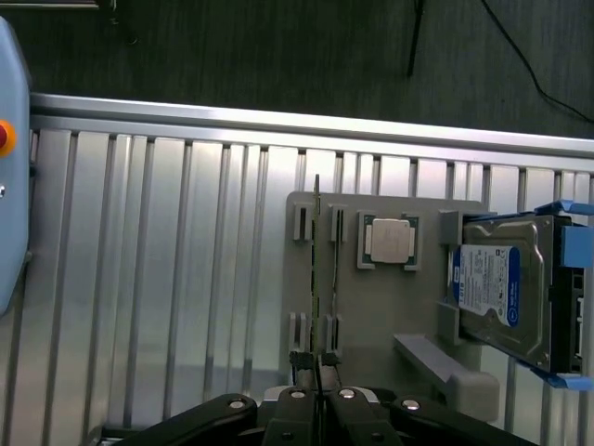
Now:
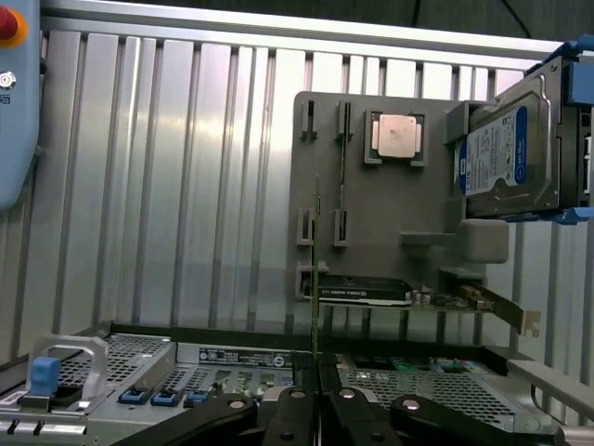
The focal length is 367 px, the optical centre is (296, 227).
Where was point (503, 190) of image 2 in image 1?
[495, 323]
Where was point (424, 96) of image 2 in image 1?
[418, 193]
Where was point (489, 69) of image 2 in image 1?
[484, 164]
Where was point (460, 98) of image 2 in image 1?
[455, 194]
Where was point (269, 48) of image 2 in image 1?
[261, 145]
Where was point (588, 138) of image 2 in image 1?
[581, 300]
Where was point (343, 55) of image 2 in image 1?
[337, 151]
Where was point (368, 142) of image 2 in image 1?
[362, 246]
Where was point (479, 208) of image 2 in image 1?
[472, 327]
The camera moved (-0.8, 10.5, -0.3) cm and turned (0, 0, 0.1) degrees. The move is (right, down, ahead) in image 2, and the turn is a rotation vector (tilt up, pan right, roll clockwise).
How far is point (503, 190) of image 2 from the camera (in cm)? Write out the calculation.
Same point in image 1: (495, 323)
Lens distortion: small
Without the rotation = (495, 323) rotated by (0, 0, -0.1) degrees = (495, 323)
Shift in y = 323 − 190 = 133 px
Pixels from centre = 323 − 227 = 96 px
Depth = (focal length × move down − pixels from centre × move ahead) ÷ shift = (367 × 10.5 − 96 × (-0.3)) ÷ 133 = (3853.5 − (-28.8)) ÷ 133 = 3882.3 ÷ 133 = 29.2 cm
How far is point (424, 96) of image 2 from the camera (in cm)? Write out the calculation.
Same point in image 1: (418, 193)
Lens distortion: small
Without the rotation = (418, 193) rotated by (0, 0, -0.1) degrees = (418, 193)
Shift in y = 193 − 96 = 97 px
Pixels from centre = 193 − 227 = -34 px
Depth = (focal length × move down − pixels from centre × move ahead) ÷ shift = (367 × 10.5 − (-34) × (-0.3)) ÷ 97 = (3853.5 − 10.2) ÷ 97 = 3843.3 ÷ 97 = 39.6 cm
